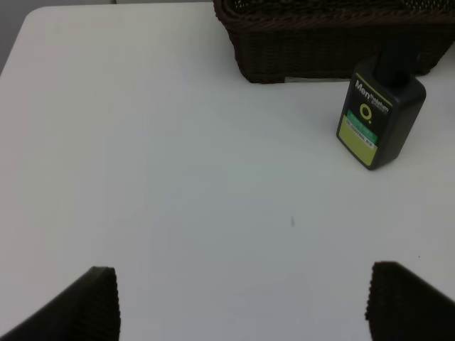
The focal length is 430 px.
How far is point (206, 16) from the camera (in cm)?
61.0
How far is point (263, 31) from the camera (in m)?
0.45
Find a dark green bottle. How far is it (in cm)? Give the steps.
Position in the image: (379, 117)
Edge pixels: (349, 84), (416, 116)
Size in pixels = √((416 − 349)² + (116 − 84)²) = 74 px
Actual size ≈ 6.5 cm
Depth = focal length × actual size ÷ size in pixels = 430 × 6.5 ÷ 74 = 37.8 cm
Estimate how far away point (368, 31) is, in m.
0.45
